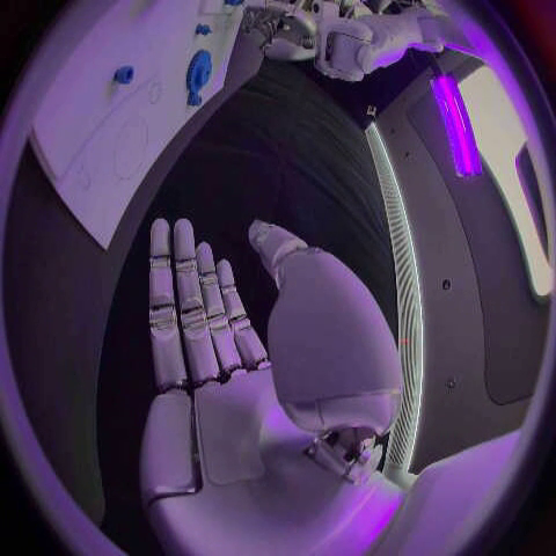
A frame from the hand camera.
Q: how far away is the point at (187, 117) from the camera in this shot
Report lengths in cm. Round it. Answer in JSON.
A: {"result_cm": 20}
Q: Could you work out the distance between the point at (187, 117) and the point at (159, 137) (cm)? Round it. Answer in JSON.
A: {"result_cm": 8}
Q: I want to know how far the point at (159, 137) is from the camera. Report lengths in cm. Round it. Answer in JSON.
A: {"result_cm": 16}
